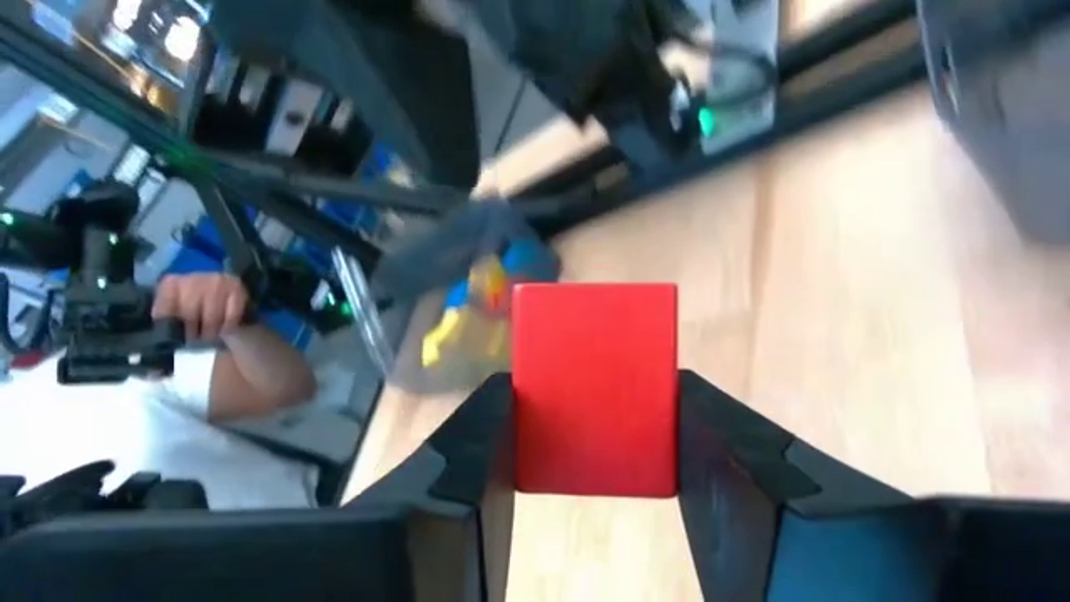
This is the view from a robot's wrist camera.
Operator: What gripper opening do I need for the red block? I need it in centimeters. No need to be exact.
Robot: roughly 3cm
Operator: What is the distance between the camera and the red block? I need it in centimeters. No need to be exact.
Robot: roughly 10cm
